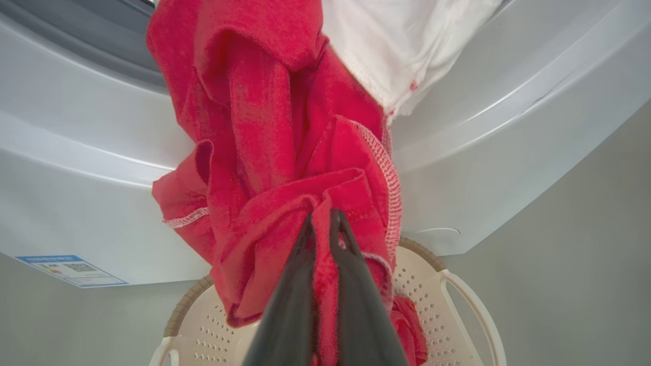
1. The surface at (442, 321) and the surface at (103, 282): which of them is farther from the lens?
the surface at (103, 282)
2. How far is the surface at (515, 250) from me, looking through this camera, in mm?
443 mm
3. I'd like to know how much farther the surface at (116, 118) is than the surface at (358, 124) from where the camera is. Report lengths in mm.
45 mm
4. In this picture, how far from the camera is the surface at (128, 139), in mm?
167 mm
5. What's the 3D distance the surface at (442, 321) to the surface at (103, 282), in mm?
431 mm
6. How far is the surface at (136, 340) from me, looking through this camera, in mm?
324 mm
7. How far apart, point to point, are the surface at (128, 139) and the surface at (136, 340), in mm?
307 mm
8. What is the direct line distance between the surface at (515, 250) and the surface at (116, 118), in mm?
573 mm
